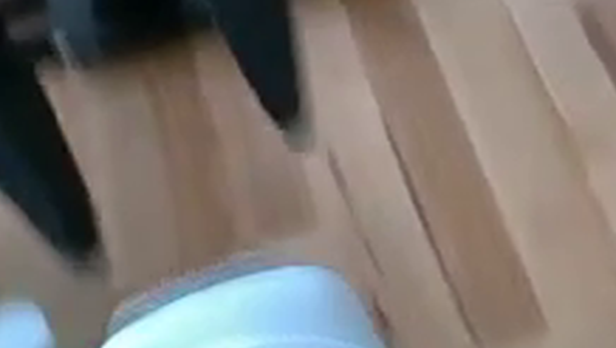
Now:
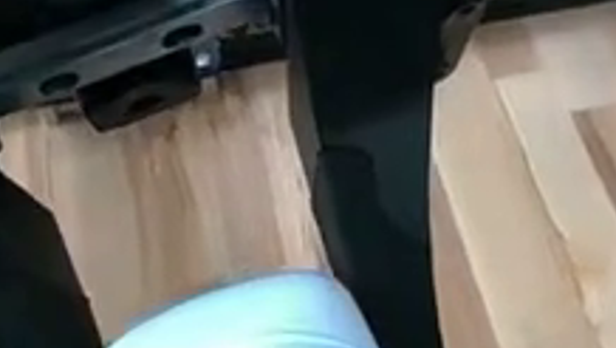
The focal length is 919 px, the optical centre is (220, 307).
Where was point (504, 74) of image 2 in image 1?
out of view
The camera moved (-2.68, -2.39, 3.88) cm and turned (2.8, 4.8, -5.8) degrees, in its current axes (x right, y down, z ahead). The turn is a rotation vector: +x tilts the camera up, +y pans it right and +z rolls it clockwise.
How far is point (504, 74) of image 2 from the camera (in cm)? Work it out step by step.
In image 1: out of view, so can't triangulate
Depth ≈ 57.4 cm
